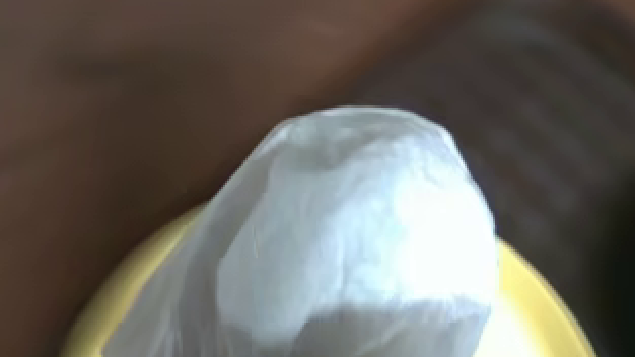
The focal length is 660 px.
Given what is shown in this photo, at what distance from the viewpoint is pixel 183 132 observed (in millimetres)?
295

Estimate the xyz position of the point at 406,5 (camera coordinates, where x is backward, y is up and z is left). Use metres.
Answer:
(-0.320, 0.083, -0.042)

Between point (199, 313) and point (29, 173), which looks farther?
point (29, 173)

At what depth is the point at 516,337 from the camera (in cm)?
25.5

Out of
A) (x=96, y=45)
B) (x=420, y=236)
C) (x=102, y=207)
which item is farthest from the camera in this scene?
(x=96, y=45)

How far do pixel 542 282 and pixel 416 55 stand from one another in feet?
0.386

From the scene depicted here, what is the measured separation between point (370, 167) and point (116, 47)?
0.252 metres

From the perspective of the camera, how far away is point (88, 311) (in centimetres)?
26.4

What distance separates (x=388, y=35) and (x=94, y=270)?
17.1 centimetres

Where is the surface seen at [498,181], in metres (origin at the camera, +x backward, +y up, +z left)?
(-0.286, -0.001, -0.075)

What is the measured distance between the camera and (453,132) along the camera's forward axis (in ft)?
0.964

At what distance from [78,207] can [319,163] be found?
0.700 feet

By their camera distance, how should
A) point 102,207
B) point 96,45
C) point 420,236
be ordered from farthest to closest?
point 96,45, point 102,207, point 420,236

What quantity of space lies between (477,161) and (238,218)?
0.668ft

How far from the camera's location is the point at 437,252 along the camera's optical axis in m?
0.089

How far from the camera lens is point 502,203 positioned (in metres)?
0.282

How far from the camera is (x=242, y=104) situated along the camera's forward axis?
0.300 metres

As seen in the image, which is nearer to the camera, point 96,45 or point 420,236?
point 420,236

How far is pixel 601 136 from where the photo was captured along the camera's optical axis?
0.293 m

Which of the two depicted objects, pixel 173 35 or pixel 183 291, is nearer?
pixel 183 291

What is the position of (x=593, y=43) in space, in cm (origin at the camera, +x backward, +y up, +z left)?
(-31.0, 6.1, -12.4)

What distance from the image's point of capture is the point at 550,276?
0.888ft

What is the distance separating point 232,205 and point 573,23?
25.8 centimetres
